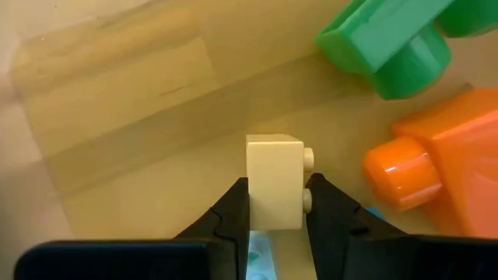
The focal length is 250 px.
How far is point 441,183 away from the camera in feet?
0.29

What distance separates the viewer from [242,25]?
10.7 centimetres

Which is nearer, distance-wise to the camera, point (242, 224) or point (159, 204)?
point (242, 224)

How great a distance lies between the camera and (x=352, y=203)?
78mm

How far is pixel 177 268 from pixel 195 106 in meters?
0.09

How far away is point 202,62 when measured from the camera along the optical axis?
112mm

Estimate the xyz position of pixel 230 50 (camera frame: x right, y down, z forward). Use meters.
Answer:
(-0.009, -0.040, 0.110)

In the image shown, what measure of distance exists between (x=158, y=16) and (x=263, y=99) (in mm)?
58

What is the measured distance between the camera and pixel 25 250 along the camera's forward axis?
14.2cm

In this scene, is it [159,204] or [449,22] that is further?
[159,204]

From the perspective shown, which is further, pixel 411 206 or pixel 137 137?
pixel 137 137

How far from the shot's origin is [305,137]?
11.5 cm

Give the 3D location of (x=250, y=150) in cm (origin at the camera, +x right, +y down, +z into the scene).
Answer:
(0.0, 0.3, 8.9)

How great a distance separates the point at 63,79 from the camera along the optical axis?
0.389 ft

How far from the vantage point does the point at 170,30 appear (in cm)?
11.0

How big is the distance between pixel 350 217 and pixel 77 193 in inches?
5.28

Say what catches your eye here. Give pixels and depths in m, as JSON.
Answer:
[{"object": "orange plastic block", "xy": [435, 175], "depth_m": 0.087}, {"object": "green plastic block", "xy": [389, 43], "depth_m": 0.075}, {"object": "pale cream plastic block", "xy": [274, 183], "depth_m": 0.088}]
